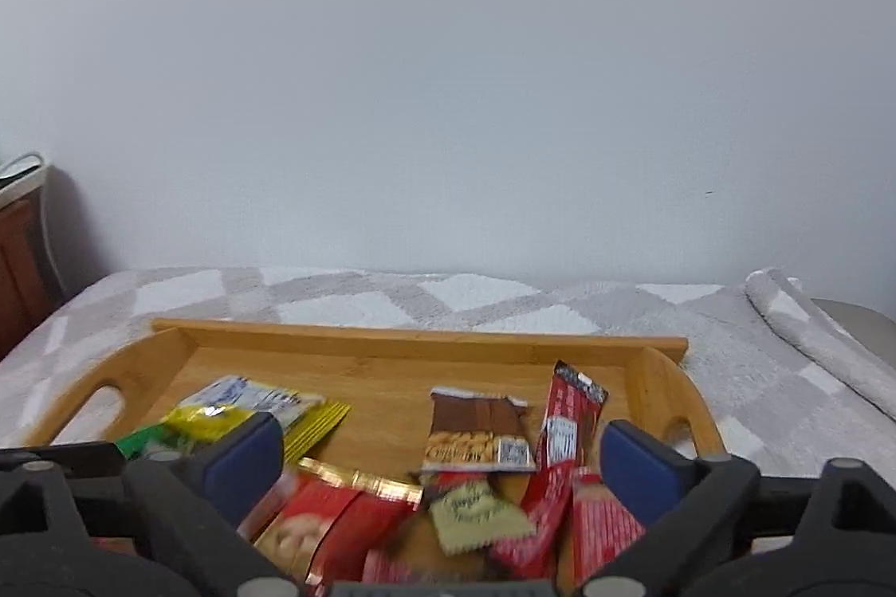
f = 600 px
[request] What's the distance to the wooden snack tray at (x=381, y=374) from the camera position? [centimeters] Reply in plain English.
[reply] The wooden snack tray at (x=381, y=374) sits 37.7cm from the camera.
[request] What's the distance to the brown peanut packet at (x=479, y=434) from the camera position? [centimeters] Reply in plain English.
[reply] The brown peanut packet at (x=479, y=434) sits 29.6cm from the camera.
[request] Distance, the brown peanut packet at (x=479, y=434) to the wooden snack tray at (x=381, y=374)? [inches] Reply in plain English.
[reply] Measured in 3D, the distance from the brown peanut packet at (x=479, y=434) to the wooden snack tray at (x=381, y=374) is 4.0in.
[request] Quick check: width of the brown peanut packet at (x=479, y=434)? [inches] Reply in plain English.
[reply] Side to side, the width of the brown peanut packet at (x=479, y=434) is about 1.9in.
